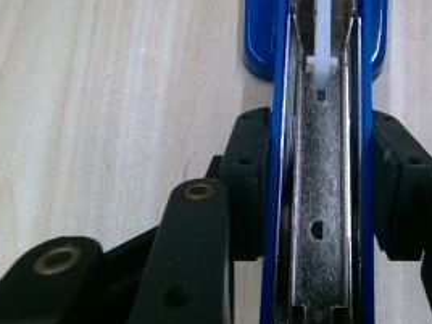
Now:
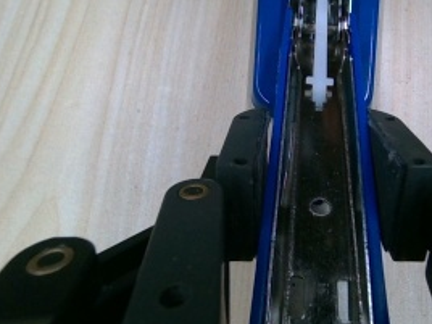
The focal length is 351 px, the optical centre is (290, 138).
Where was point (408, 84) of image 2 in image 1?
[424, 41]
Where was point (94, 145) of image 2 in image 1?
[55, 118]
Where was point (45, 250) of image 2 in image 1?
on the gripper
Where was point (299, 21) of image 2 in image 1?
out of view
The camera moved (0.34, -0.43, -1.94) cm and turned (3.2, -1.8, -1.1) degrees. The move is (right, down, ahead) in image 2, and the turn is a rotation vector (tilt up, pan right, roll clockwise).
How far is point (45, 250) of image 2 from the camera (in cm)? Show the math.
Same point in image 1: it moves with the camera, so can't triangulate
Depth ≈ 5.6 cm
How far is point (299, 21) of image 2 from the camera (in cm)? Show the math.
Same point in image 1: out of view, so can't triangulate
Depth ≈ 11.3 cm
